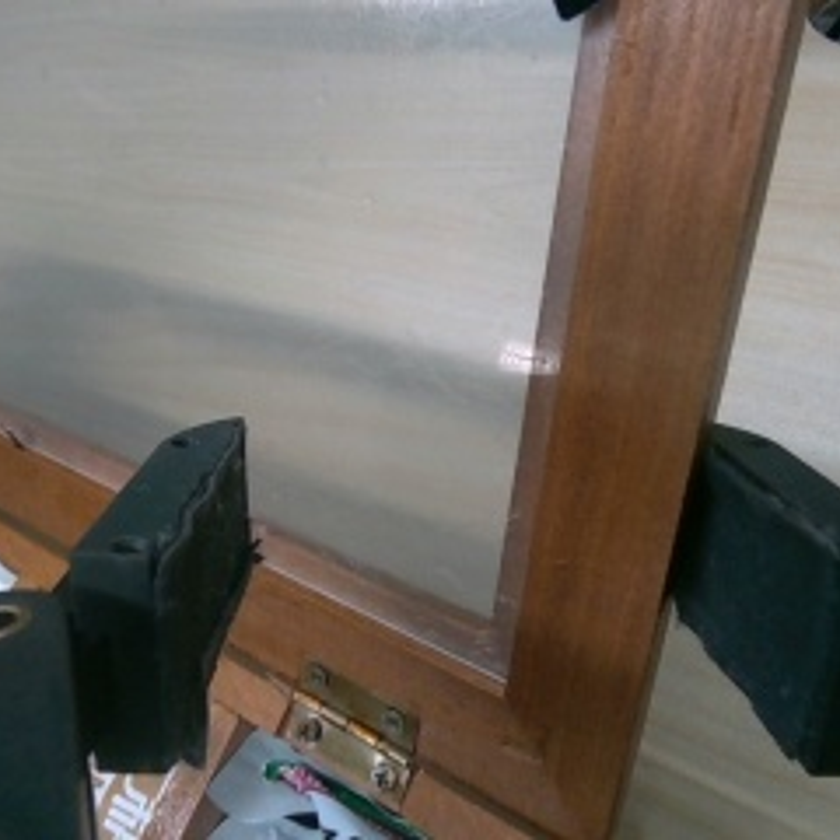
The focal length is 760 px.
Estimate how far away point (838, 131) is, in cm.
19.6
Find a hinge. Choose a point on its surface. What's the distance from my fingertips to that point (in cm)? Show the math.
Where the fingertips would meet: at (451, 463), depth ≈ 11.2 cm
Hinge: at (348, 726), depth ≈ 12.5 cm
Forward = object depth − fingertip depth = 12.5 − 11.2 = 1.3 cm
Right of the fingertips ≈ -1.6 cm
Down from the fingertips ≈ 4.4 cm
Straight-line distance = √(forward² + right² + down²) = √(1.3² + (-1.6)² + 4.4²) = 4.9 cm
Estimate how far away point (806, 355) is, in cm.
17.5
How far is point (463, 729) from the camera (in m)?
0.118
